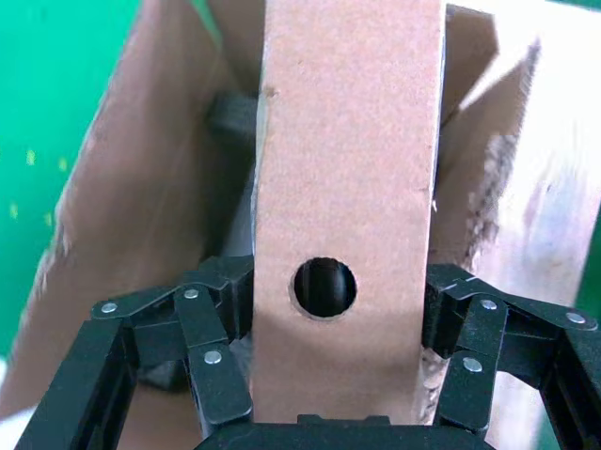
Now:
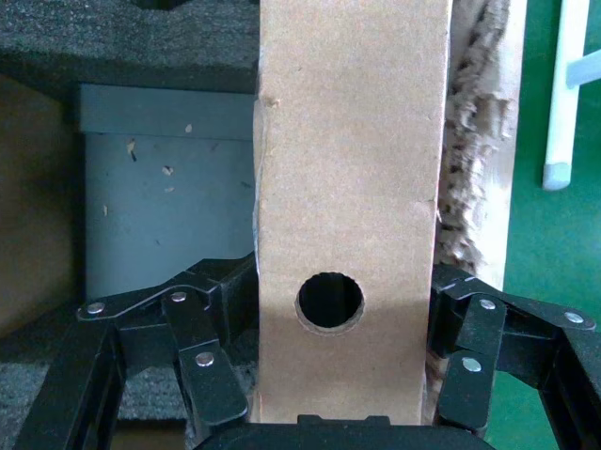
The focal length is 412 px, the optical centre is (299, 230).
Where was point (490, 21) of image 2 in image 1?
[495, 188]
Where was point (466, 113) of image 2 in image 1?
[477, 227]
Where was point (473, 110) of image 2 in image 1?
[481, 227]
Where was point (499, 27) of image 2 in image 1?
[499, 192]
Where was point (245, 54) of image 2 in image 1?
hidden
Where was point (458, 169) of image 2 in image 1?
[468, 254]
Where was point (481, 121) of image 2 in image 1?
[484, 233]
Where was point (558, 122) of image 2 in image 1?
out of view
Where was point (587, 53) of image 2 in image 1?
out of view
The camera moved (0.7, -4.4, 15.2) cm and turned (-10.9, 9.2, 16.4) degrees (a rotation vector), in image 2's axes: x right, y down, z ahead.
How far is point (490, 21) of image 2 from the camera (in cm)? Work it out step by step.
Same point in image 1: (495, 188)
Lens distortion: small
Corrected for the turn = (495, 188) rotated by (10.9, -9.2, -16.4) degrees = (397, 67)
Shift in x = 397 - 490 = -93 px
Pixels from centre = 397 - 299 = 98 px
Depth = (focal length * move right - pixels from centre * move ahead) / shift = (412 * 0.7 - 98 * 15.2) / (-93) = (288.4 - 1489.6) / (-93) = -1201.2 / (-93) = 12.9 cm
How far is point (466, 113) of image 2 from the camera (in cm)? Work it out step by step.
Same point in image 1: (477, 227)
Lens distortion: small
Corrected for the turn = (477, 227) rotated by (10.9, -9.2, -16.4) degrees = (389, 110)
Shift in x = 389 - 466 = -77 px
Pixels from centre = 389 - 299 = 90 px
Depth = (focal length * move right - pixels from centre * move ahead) / shift = (412 * 0.7 - 90 * 15.2) / (-77) = (288.4 - 1368) / (-77) = -1079.6 / (-77) = 14.0 cm
